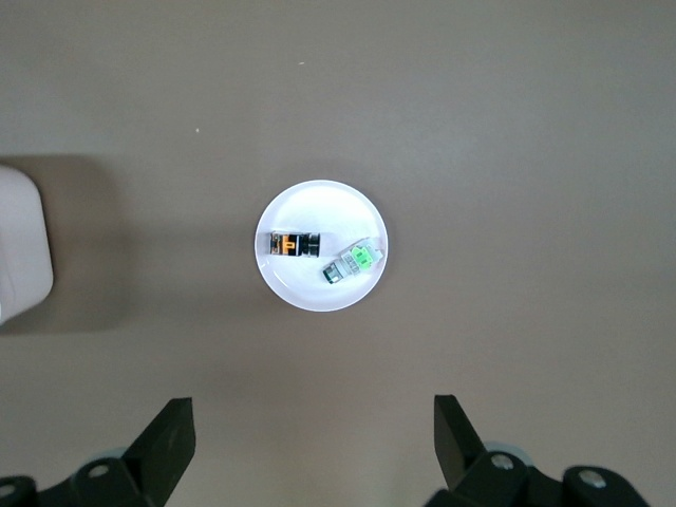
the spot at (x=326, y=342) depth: 0.609 m
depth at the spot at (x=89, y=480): 0.100 m
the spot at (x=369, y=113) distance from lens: 0.553 m
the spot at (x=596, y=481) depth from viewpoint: 0.093 m
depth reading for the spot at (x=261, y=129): 0.556 m
